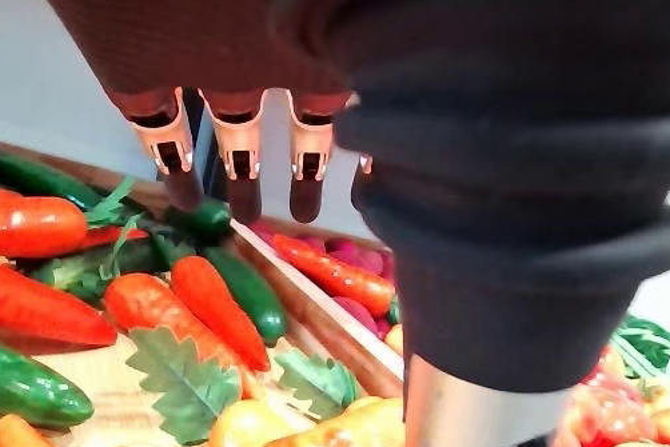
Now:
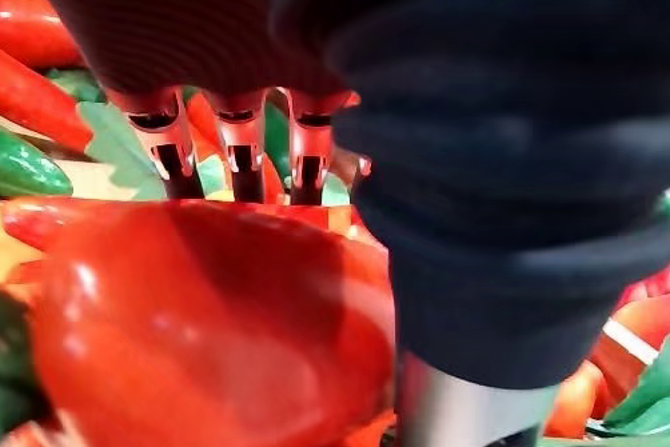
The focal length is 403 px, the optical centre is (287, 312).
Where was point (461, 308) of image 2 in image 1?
on the gripper
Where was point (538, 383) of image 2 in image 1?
on the gripper
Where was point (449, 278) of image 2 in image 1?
on the gripper
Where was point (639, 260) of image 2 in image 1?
on the gripper
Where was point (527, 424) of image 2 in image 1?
on the gripper
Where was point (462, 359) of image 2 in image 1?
on the gripper
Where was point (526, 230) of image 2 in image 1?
on the gripper
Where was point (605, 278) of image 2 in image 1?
on the gripper
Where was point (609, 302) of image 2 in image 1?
on the gripper
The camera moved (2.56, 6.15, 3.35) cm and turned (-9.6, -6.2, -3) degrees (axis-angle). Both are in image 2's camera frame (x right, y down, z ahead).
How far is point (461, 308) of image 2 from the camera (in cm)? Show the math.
Match in image 1: it moves with the camera, so can't triangulate
Depth ≈ 6.1 cm
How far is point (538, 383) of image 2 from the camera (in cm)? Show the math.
Match in image 1: it moves with the camera, so can't triangulate
Depth ≈ 6.6 cm
